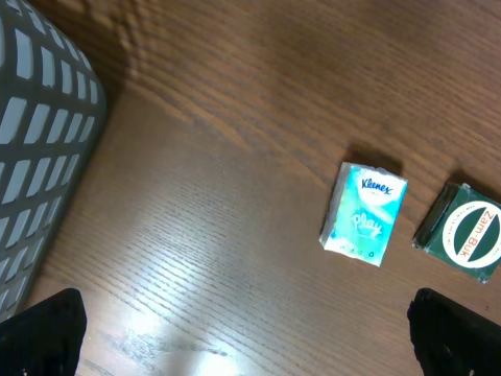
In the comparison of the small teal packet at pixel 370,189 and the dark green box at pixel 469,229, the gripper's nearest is the small teal packet.
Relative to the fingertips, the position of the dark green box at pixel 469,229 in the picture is higher.
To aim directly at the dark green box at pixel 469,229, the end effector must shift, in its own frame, down.
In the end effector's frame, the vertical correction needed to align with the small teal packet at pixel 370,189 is 49 mm down.
